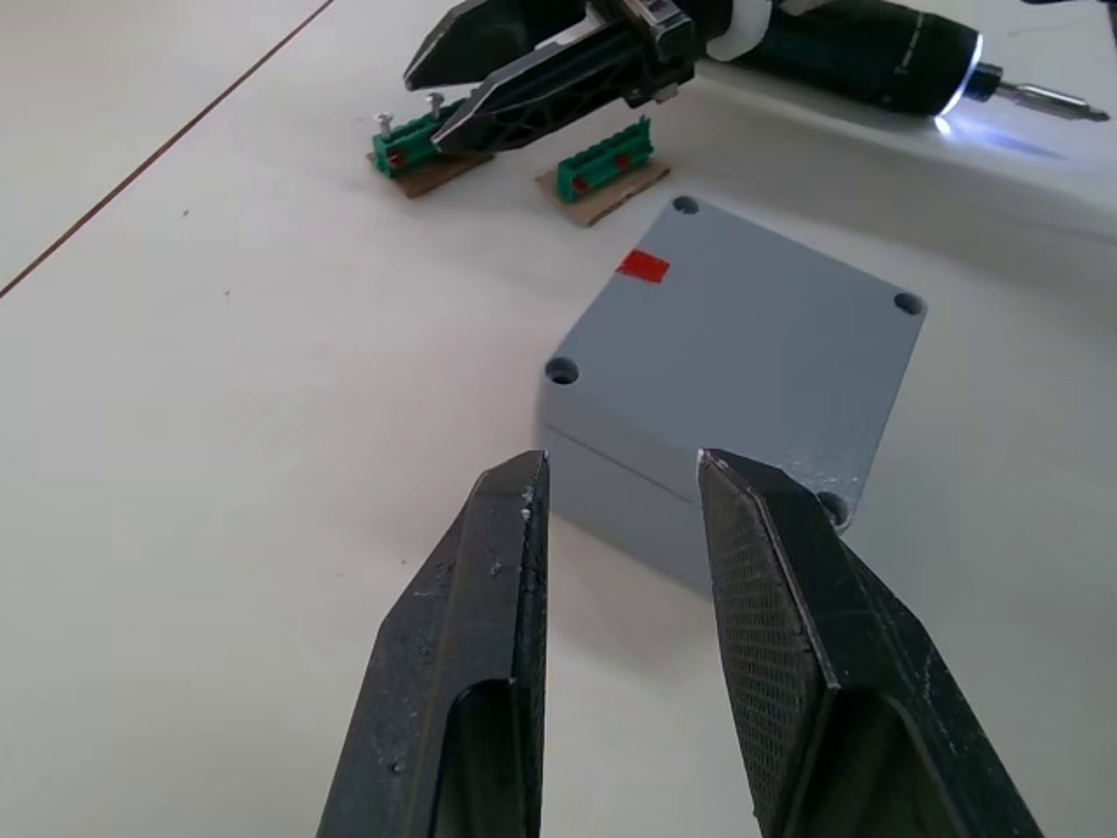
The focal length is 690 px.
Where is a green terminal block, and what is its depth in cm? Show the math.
Pixel: (596, 166)
Endpoints: (555, 189), (649, 138)
Apparent size = √((649 − 555)² + (189 − 138)²) = 107 px
Actual size ≈ 4.1 cm
Depth = focal length × actual size ÷ apparent size = 690 × 4.1 ÷ 107 = 26.4 cm
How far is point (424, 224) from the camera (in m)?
0.25
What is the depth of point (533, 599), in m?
0.07
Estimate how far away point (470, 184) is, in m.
0.27
